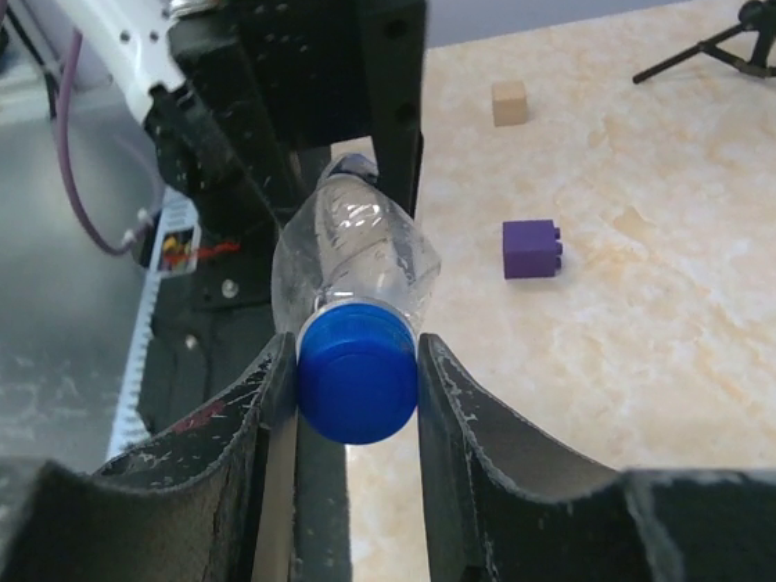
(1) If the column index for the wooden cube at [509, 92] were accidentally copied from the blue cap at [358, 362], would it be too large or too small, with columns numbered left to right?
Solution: Too small.
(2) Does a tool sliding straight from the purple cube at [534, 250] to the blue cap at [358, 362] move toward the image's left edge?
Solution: Yes.
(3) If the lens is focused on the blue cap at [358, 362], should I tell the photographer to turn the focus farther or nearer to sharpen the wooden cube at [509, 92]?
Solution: Farther.
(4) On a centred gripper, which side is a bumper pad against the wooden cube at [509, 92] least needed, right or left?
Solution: Left.
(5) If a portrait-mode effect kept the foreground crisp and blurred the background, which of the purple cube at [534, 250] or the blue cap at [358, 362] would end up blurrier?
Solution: The purple cube.
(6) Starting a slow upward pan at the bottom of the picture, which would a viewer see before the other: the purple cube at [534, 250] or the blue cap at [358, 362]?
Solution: The blue cap.
